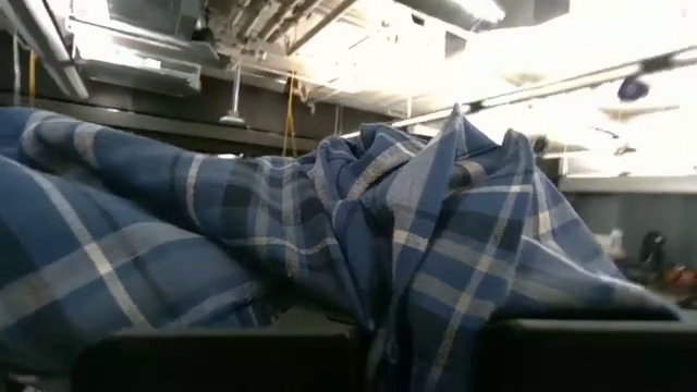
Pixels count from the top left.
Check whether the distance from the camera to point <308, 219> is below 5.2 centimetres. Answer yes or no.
no
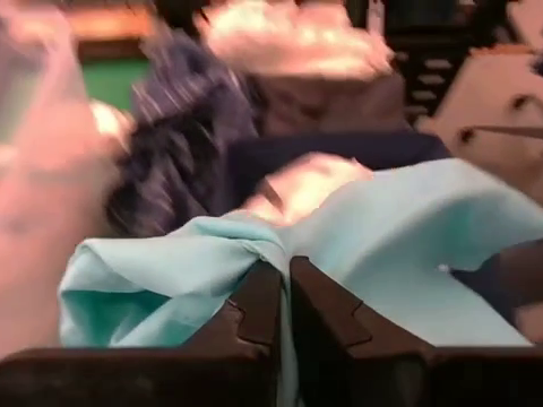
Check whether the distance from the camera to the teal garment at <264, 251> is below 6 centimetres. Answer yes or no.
no
